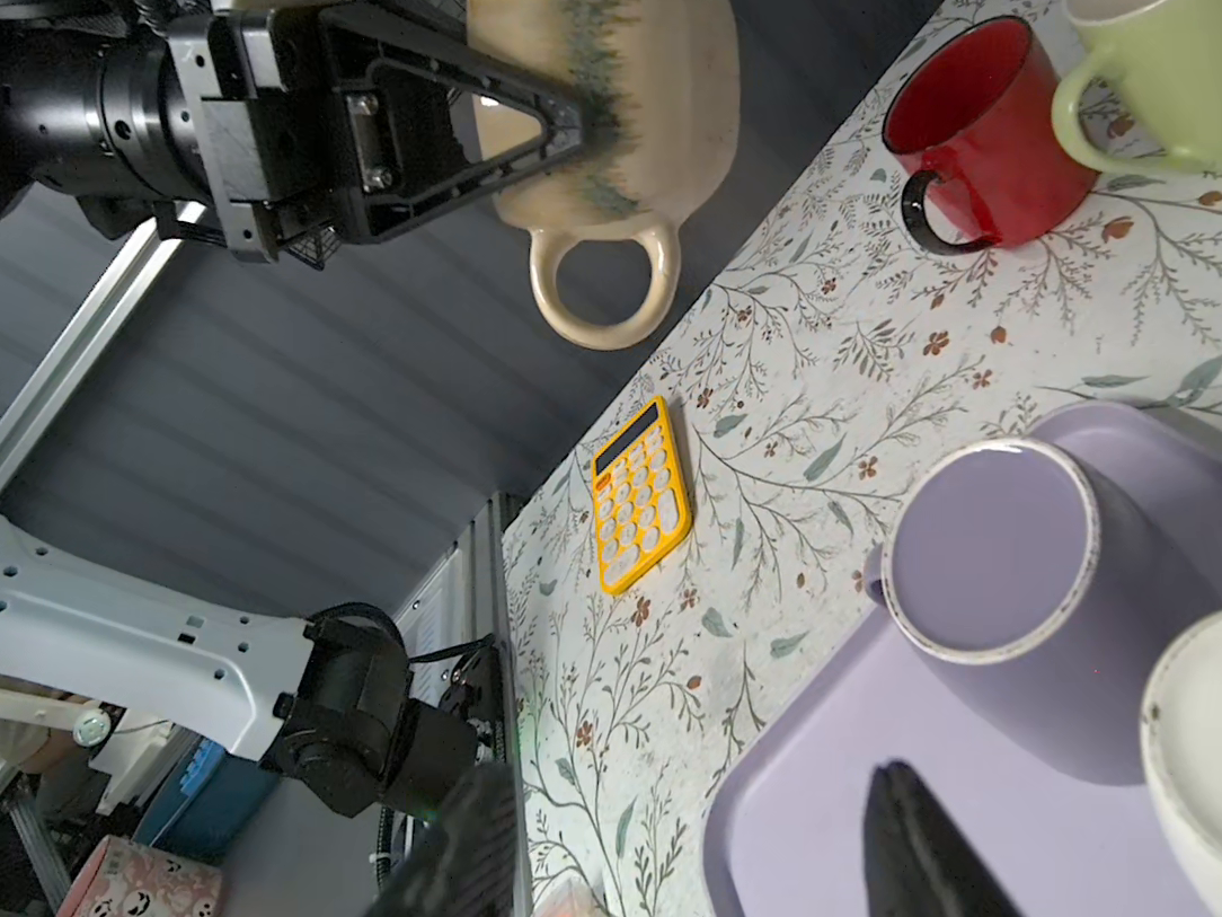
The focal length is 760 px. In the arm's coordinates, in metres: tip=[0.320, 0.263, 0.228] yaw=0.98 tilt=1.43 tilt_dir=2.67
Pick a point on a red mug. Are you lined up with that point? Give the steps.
Red mug: at (982, 129)
Spot straight below the gripper: below the picture
Gap right in the picture ≈ 0.083 m
Gap up in the picture ≈ 0.317 m
Picture right, in the arm's axes = (cos(yaw), sin(yaw)) = (cos(0.98), sin(0.98)) = (0.557, 0.830)
Picture up, in the arm's axes = (-sin(yaw), cos(yaw)) = (-0.830, 0.557)
Move = gap right · picture right + gap up · picture up = 0.083 · (0.557, 0.830) + 0.317 · (-0.830, 0.557) = (-0.217, 0.245) m
Goal = tip + move = (0.320, 0.263) + (-0.217, 0.245) = (0.103, 0.508) m
Length of the move = √((-0.217)² + 0.245²) = 0.327 m
Lined up (within 0.02 m)? 0.327 ≥ 0.02, so no
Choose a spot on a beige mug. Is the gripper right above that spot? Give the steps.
Beige mug: at (608, 59)
Spot straight below the gripper: below the picture
Gap right in the picture ≈ 0.002 m
Gap up in the picture ≈ 0.195 m
Picture right, in the arm's axes = (cos(yaw), sin(yaw)) = (cos(0.98), sin(0.98)) = (0.557, 0.830)
Picture up, in the arm's axes = (-sin(yaw), cos(yaw)) = (-0.830, 0.557)
Move = gap right · picture right + gap up · picture up = 0.002 · (0.557, 0.830) + 0.195 · (-0.830, 0.557) = (-0.161, 0.110) m
Goal = tip + move = (0.320, 0.263) + (-0.161, 0.110) = (0.159, 0.373) m
Length of the move = √((-0.161)² + 0.110²) = 0.195 m
Lined up (within 0.02 m)? 0.195 ≥ 0.02, so no
